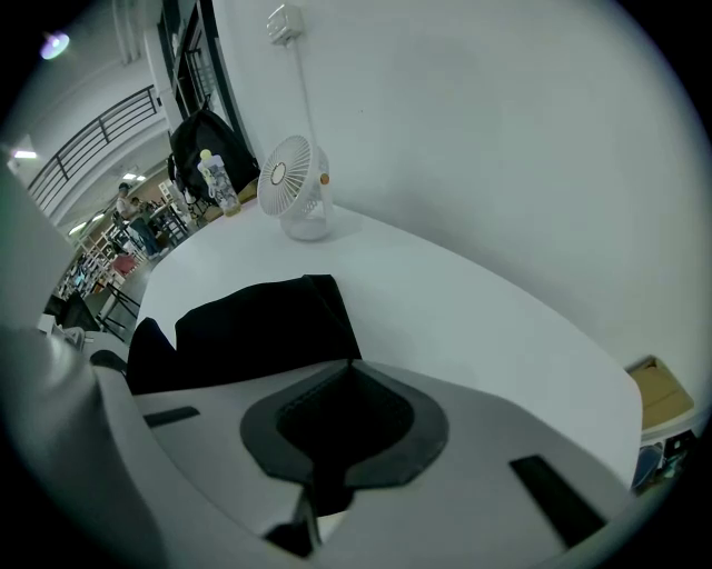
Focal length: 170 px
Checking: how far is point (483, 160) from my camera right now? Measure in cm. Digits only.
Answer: 19.2
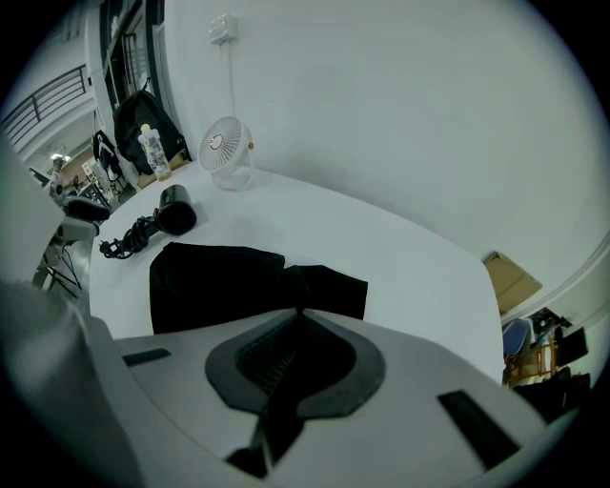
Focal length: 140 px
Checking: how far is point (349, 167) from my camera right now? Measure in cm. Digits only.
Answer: 38.2
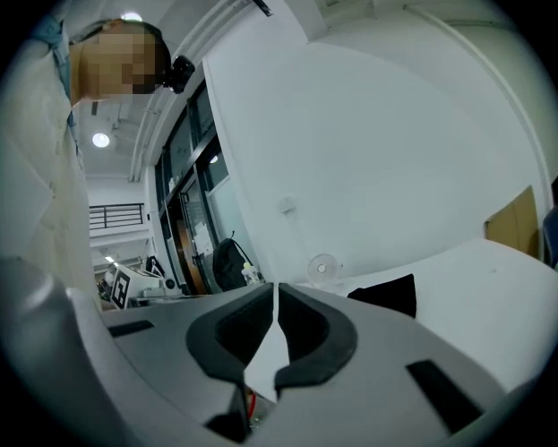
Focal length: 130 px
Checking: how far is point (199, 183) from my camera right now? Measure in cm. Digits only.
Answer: 185.7
